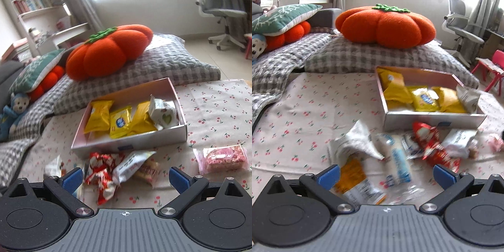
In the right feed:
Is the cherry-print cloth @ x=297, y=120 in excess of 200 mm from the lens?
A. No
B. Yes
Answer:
B
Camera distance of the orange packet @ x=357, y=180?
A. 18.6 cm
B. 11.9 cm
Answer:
A
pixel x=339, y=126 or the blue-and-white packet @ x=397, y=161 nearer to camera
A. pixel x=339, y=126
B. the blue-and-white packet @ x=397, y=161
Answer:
B
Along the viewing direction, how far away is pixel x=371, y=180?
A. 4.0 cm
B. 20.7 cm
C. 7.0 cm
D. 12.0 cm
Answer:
B
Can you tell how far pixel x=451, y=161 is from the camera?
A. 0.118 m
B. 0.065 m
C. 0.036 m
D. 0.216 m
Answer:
D
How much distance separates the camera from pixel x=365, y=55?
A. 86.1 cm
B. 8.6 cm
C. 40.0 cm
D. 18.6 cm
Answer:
C
